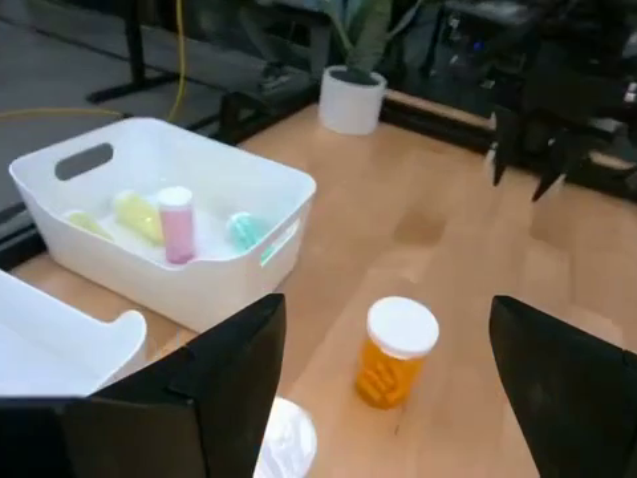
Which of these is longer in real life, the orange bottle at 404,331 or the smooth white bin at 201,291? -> the smooth white bin
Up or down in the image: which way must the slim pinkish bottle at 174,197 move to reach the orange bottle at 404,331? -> down
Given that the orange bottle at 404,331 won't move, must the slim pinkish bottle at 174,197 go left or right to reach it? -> right
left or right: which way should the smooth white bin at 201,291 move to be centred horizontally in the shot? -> right
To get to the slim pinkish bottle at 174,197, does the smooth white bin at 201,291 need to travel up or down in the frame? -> up
